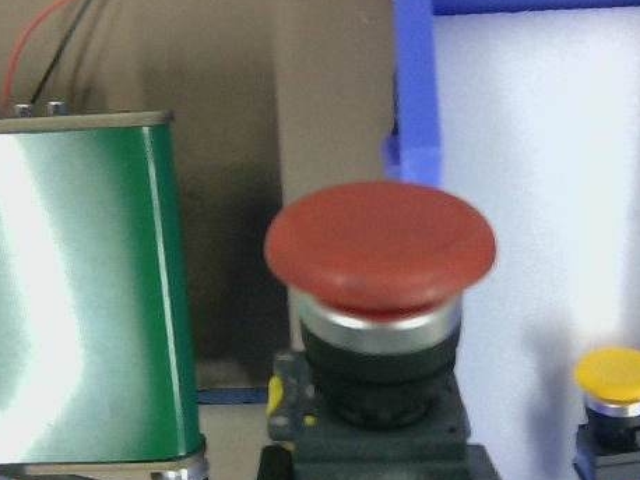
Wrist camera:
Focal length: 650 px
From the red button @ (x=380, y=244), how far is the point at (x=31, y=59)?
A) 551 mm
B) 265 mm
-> B)
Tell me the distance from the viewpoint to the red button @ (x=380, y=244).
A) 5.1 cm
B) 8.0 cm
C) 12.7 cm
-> C)
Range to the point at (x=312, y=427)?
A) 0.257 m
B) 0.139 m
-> B)
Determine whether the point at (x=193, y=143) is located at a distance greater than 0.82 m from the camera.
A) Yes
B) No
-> B)
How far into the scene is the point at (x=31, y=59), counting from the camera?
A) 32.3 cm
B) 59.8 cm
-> A)
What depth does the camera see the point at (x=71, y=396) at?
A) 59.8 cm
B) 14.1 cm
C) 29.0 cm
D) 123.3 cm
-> C)
